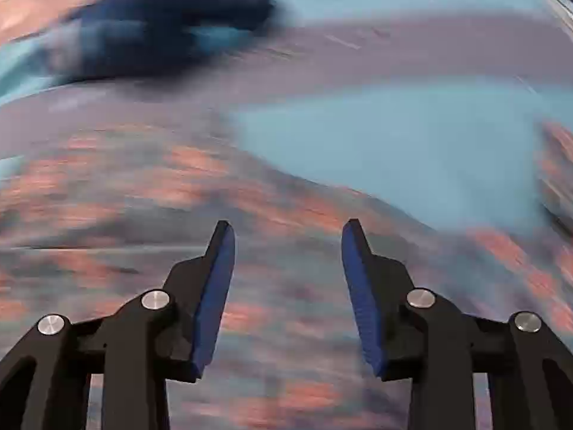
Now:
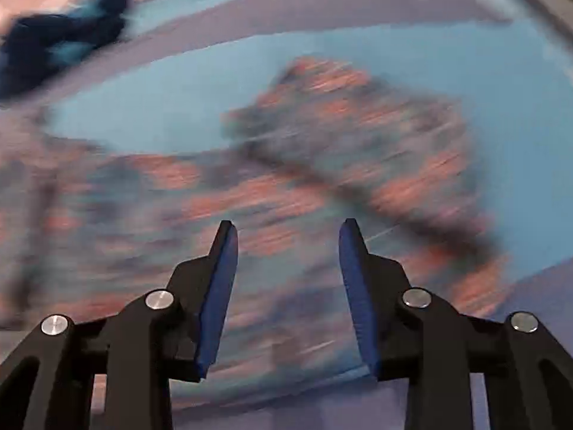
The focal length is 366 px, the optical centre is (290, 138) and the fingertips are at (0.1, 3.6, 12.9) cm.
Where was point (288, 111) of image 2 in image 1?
[566, 180]
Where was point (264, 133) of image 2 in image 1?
[554, 201]
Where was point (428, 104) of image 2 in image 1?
out of view
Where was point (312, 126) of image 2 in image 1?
out of view
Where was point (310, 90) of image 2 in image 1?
[572, 161]
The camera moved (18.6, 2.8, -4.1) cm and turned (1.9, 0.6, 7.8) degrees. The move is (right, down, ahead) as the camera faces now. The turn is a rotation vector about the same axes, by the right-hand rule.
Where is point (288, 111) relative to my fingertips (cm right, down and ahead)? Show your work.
Match in image 1: (566, 180)
Lens distortion: too large to triangulate
Depth by eye ≈ 23.1 cm
Right of the camera = (x − centre x) × depth ÷ focal length = (288 − 290) × 23.1 ÷ 366 = -0.1 cm
Down from the camera = (y − centre y) × depth ÷ focal length = (111 − 138) × 23.1 ÷ 366 = -1.7 cm
Offset = (right, down, depth) − fingertips = (-0.1, -1.7, 23.1) − (0.1, 3.6, 12.9) = (-0.2, -5.3, 10.2) cm
Between the fingers? no
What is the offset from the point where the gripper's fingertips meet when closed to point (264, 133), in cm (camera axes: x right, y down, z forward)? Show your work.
Match in image 1: (554, 201)
Lens distortion: too large to triangulate
Depth by eye ≈ 22.3 cm
Right of the camera = (x − centre x) × depth ÷ focal length = (264 − 290) × 22.3 ÷ 366 = -1.6 cm
Down from the camera = (y − centre y) × depth ÷ focal length = (133 − 138) × 22.3 ÷ 366 = -0.3 cm
Offset = (right, down, depth) − fingertips = (-1.6, -0.3, 22.3) − (0.1, 3.6, 12.9) = (-1.7, -3.9, 9.4) cm
Between the fingers? no
